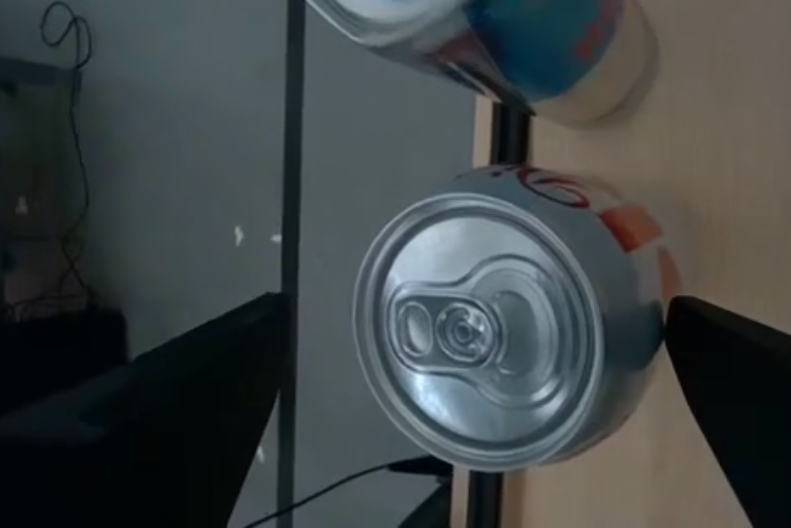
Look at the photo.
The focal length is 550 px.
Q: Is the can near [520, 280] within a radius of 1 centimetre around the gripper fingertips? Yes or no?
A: No.
